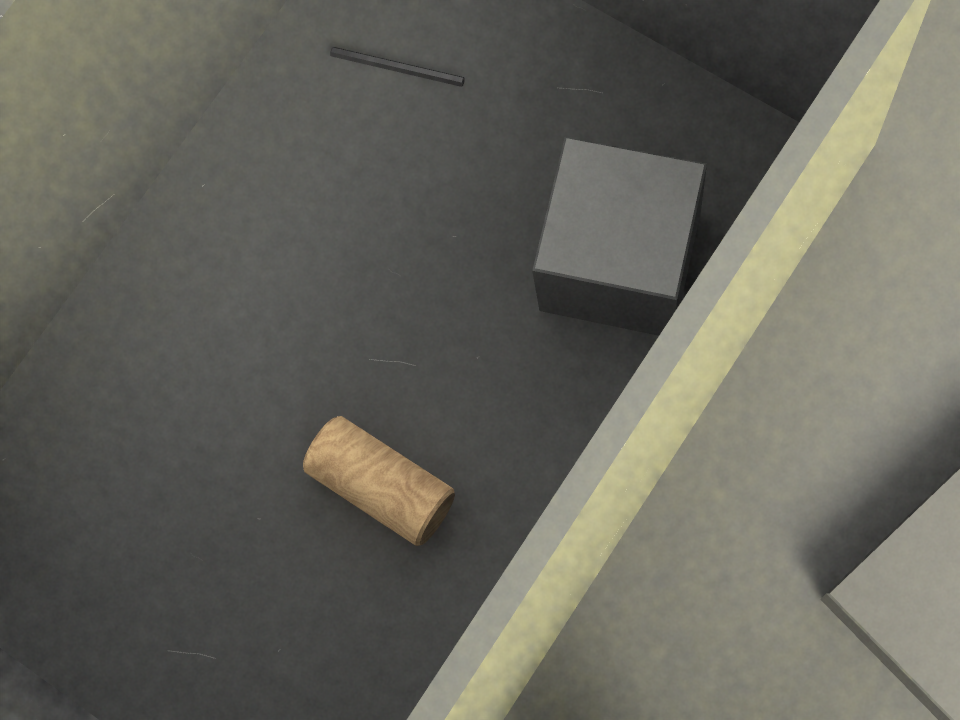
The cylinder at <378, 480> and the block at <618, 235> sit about 132 millimeters from each other.
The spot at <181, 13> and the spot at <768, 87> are 240 millimeters apart.
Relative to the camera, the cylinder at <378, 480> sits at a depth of 637 millimeters.
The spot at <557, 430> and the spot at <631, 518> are 47 millimeters apart.
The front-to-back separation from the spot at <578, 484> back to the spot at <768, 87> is 188 millimeters.
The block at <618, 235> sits 624 millimeters from the camera.
